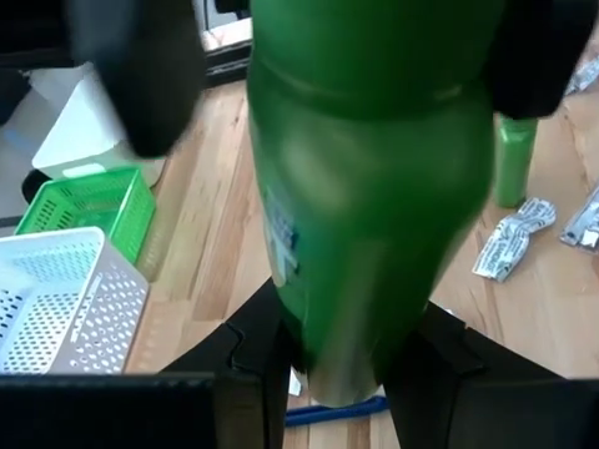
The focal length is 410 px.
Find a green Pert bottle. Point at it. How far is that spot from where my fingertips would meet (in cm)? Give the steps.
Where the fingertips would meet: pixel (333, 298), depth ≈ 11.0 cm
Green Pert bottle: pixel (372, 110), depth ≈ 4.1 cm
Forward = object depth - fingertip depth = 4.1 - 11.0 = -6.9 cm
Right of the fingertips ≈ -0.2 cm
Down from the fingertips ≈ -3.1 cm
Straight-line distance = sqrt(forward^2 + right^2 + down^2) = sqrt((-6.9)^2 + (-0.2)^2 + (-3.1)^2) = 7.6 cm
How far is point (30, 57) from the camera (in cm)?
10.7
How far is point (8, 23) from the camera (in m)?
0.11
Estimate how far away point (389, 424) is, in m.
0.28
